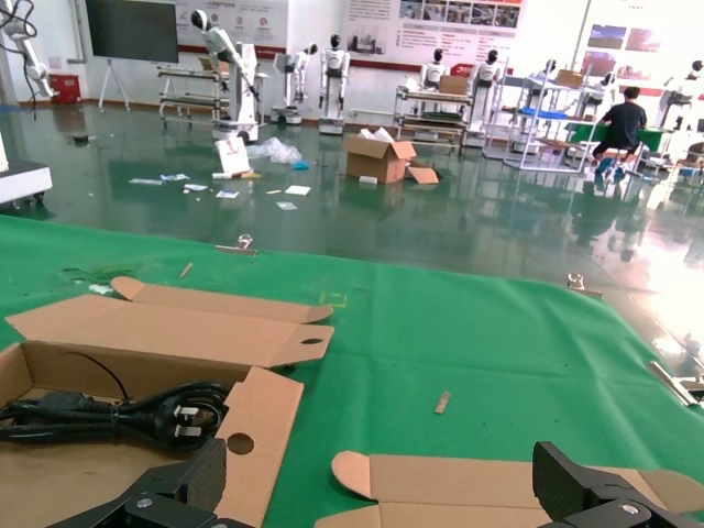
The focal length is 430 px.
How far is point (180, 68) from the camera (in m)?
5.75
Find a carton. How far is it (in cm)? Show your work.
Location: (380, 160)
Edge pixels: (348, 156), (405, 163)
Size in the image = sqrt((405 - 348)^2 + (163 - 156)^2) = 57 px
Real size: about 57.4 cm
Distance = focal length * real size / size in the image = 430 * 57.4 / 57 = 433.0 cm
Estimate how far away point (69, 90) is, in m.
5.65
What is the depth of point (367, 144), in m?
4.14
